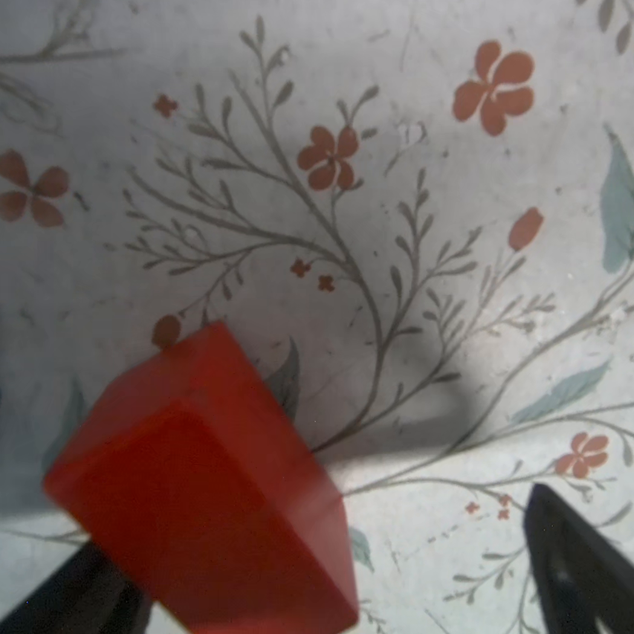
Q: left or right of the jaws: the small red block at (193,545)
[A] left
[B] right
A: [A]
